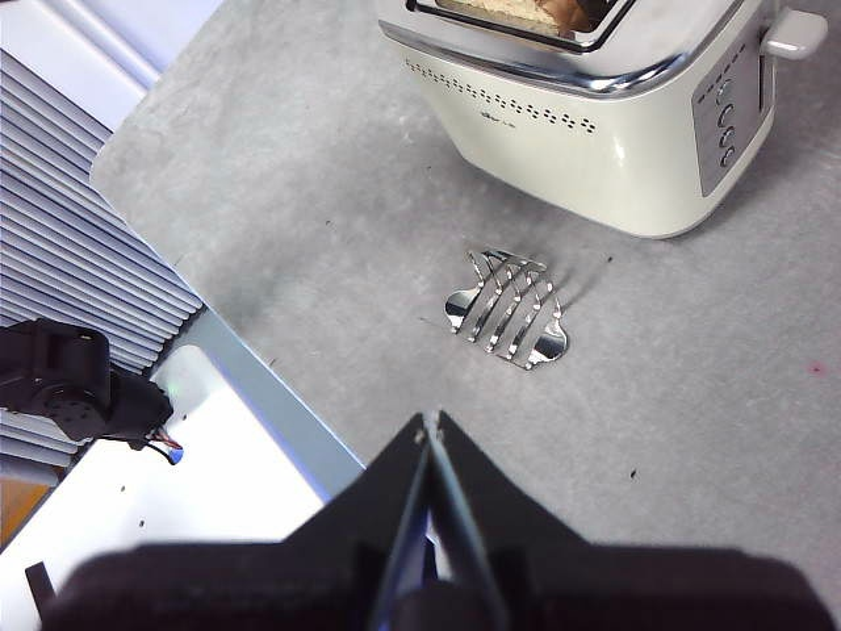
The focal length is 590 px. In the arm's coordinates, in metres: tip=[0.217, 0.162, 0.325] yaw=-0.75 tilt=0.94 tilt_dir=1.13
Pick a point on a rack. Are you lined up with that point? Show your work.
Rack: at (506, 306)
Going straight down, the gripper lands at: (615, 585)
Error right in the image ≈ -0.056 m
Error up in the image ≈ 0.211 m
Image right, in the arm's axes = (cos(yaw), sin(yaw)) = (cos(-0.75), sin(-0.75)) = (0.732, -0.682)
Image up, in the arm's axes = (-sin(yaw), cos(yaw)) = (0.682, 0.732)
Move = error right × image right + error up × image up = -0.056 × (0.732, -0.682) + 0.211 × (0.682, 0.732) = (0.103, 0.193) m
Target = tip + move = (0.217, 0.162) + (0.103, 0.193) = (0.320, 0.355) m
Distance to move = √(0.103² + 0.193²) = 0.219 m
Lined up (within 0.02 m)? 0.219 ≥ 0.02, so no
